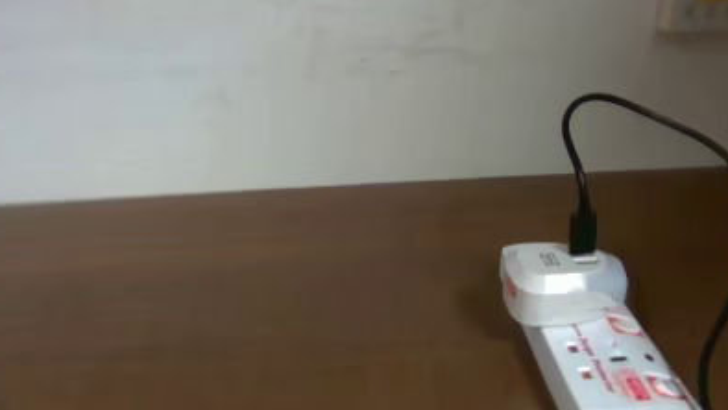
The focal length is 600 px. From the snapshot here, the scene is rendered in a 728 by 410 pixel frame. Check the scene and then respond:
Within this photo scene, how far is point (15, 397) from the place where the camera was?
35.4 centimetres

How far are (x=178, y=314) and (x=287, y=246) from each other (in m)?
0.121

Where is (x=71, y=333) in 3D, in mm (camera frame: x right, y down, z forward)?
(-206, 91, 412)

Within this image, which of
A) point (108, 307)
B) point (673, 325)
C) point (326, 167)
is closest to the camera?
point (673, 325)

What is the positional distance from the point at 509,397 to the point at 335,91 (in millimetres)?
355

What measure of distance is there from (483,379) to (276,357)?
5.18 inches

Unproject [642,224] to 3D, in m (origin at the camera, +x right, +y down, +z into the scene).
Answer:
(0.248, 0.018, 0.536)

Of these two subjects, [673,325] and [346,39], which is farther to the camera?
[346,39]

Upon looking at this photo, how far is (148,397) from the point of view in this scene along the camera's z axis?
1.150 feet

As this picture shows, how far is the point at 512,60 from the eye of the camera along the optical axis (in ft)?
1.940

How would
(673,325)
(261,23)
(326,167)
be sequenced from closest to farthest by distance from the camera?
(673,325) → (261,23) → (326,167)

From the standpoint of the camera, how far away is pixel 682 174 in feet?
2.096

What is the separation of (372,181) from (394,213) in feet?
0.249

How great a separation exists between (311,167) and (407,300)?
9.15 inches

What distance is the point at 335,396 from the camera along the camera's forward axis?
348mm

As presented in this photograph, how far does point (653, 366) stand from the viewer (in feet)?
1.063

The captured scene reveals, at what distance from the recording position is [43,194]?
0.619 metres

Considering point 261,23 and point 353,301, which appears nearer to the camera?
point 353,301

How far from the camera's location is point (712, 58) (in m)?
0.601

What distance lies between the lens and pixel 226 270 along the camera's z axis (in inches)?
19.11

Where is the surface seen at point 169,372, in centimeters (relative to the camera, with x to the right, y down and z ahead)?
(-12.4, 10.6, 37.1)

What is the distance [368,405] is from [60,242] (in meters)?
0.353

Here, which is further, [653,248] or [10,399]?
[653,248]
